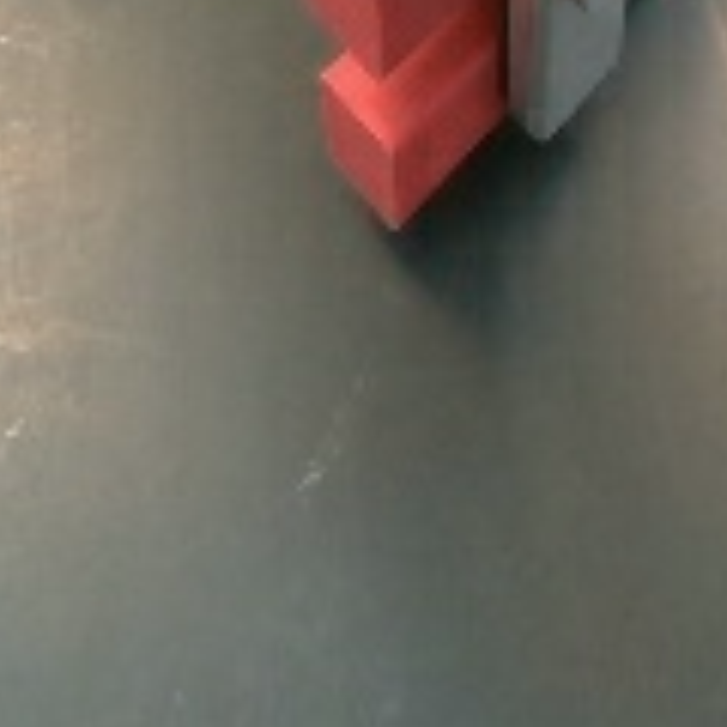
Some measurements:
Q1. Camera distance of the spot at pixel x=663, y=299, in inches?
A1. Roughly 5.4 inches from the viewpoint.

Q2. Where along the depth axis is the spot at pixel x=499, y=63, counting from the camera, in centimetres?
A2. Roughly 15.0 centimetres from the viewpoint.

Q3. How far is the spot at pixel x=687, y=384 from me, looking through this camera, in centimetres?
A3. 13.2 centimetres or so.

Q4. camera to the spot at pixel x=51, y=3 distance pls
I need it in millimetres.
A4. Approximately 173 millimetres.

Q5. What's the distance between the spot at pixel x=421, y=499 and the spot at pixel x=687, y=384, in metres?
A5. Roughly 0.040 metres in a straight line.

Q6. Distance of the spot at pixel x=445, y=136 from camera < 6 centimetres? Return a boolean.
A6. False

